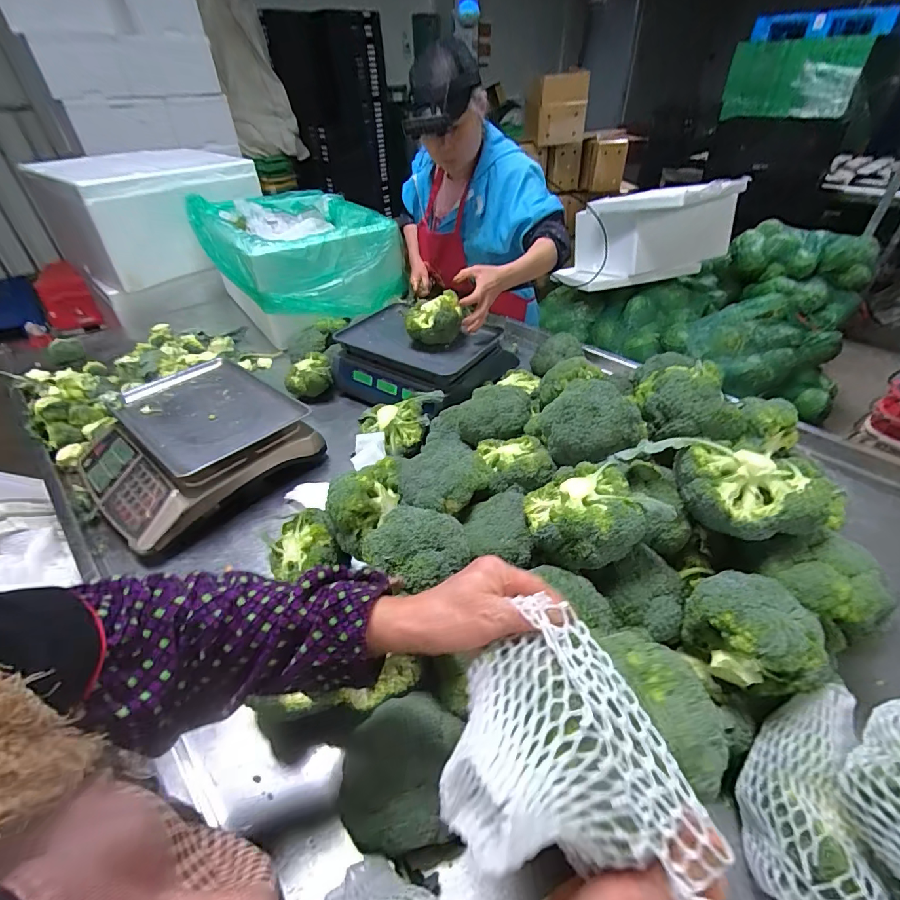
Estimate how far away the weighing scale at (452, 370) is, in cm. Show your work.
Edge pixels: (335, 359), (519, 362)
Physical size ≈ 44.3 cm
Apparent size = √((519 - 335)² + (362 - 359)²) = 184 px
Focal length ≈ 440 px
Distance = focal length × physical size / apparent size = 440 × 44.3 / 184 = 105.9 cm
